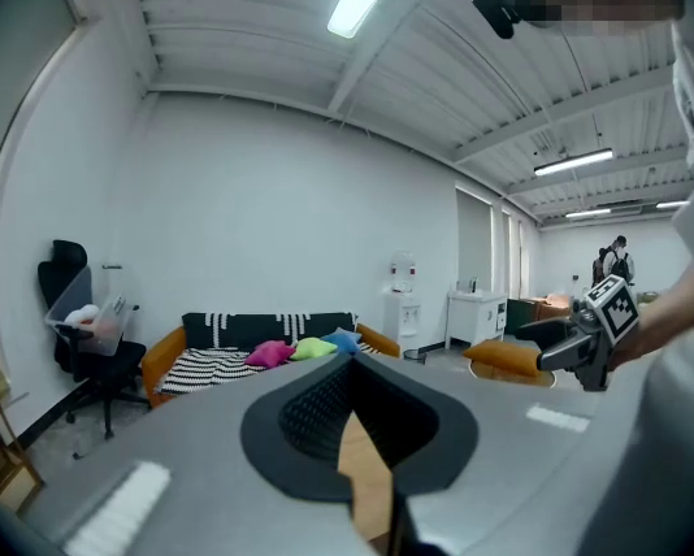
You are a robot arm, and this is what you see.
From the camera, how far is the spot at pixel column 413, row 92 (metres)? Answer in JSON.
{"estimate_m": 1.40}
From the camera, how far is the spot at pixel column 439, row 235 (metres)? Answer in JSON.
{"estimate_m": 2.50}
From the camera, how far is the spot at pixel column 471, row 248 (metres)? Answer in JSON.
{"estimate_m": 2.91}
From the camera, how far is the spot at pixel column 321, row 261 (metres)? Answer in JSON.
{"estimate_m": 1.84}
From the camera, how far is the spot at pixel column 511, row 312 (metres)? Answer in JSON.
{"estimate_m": 2.68}
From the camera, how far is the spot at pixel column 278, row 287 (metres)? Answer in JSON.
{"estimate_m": 1.69}
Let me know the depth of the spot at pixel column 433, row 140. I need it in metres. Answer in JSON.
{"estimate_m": 2.13}
